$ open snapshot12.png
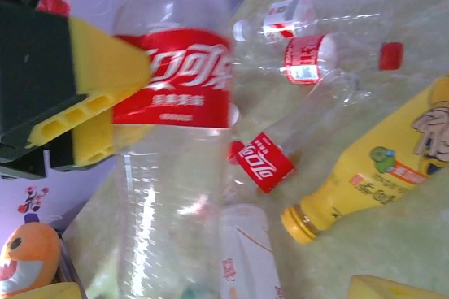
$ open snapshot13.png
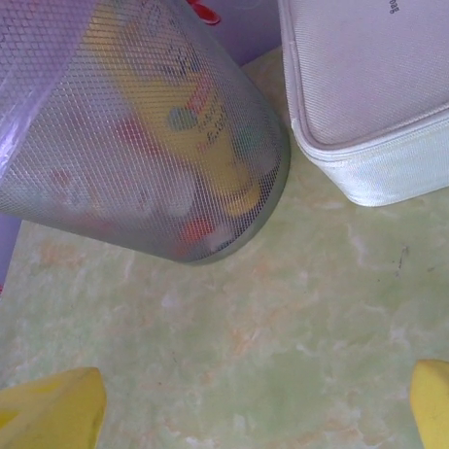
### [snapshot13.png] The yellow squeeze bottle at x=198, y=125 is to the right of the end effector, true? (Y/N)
N

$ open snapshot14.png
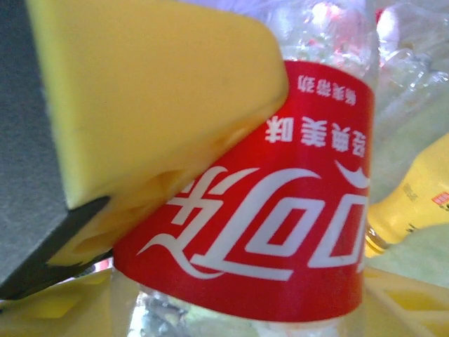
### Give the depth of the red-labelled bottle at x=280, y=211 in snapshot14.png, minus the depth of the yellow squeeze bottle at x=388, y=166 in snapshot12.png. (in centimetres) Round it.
-23 cm

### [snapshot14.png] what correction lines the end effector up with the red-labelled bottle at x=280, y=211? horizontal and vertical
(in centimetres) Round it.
Right by 1 cm / up by 4 cm

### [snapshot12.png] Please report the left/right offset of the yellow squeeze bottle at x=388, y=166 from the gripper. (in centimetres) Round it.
Right by 16 cm

